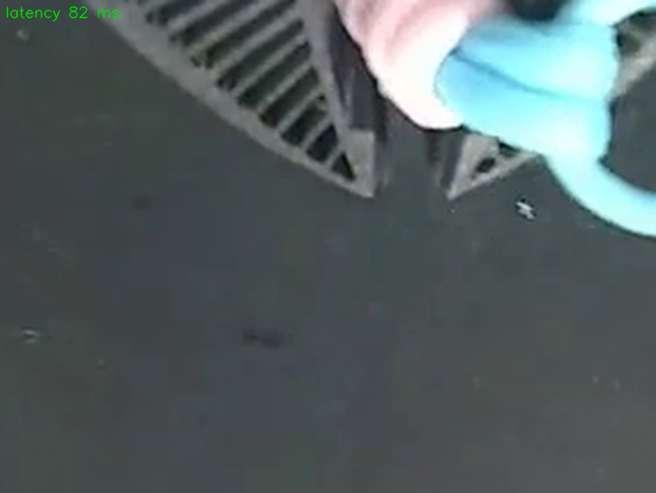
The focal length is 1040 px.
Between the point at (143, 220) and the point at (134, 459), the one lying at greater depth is the point at (134, 459).
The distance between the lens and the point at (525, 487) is 356 mm.
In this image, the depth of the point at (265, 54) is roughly 111 mm.
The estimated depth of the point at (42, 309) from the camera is 306 mm.
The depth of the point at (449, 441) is 341 mm.
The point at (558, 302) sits 303 mm from the camera.
